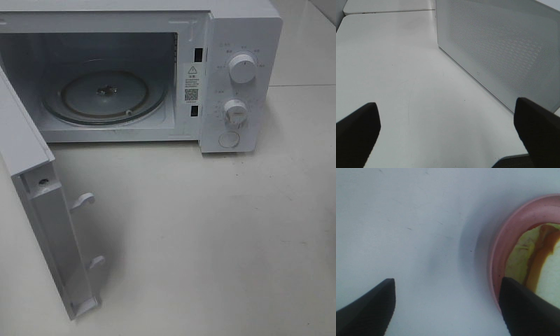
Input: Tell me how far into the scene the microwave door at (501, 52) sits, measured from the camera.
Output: The microwave door at (501, 52) sits about 0.343 meters away.
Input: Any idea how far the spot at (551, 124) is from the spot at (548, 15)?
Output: Estimated: 0.210 meters.
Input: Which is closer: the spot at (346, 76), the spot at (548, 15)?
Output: Going with the spot at (548, 15).
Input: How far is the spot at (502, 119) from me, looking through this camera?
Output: Looks like 0.402 meters.
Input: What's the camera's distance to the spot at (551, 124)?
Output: I'd estimate 0.086 meters.
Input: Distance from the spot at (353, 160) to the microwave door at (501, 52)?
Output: They're about 0.311 meters apart.
